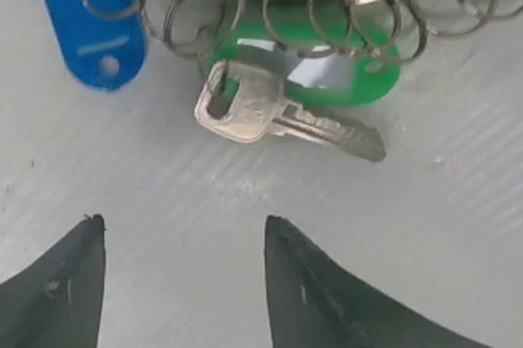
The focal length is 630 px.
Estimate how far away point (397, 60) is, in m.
0.16
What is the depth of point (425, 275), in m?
0.19
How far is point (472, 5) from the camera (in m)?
0.15
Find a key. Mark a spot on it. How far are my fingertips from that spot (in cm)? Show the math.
Where the fingertips would meet: at (183, 229), depth ≈ 14.9 cm
Key: at (260, 111), depth ≈ 16.9 cm
Ahead = object depth − fingertip depth = 16.9 − 14.9 = 2.0 cm
Right of the fingertips ≈ 2.1 cm
Down from the fingertips ≈ -3.0 cm
Total distance = √(ahead² + right² + down²) = √(2.0² + 2.1² + (-3.0)²) = 4.2 cm
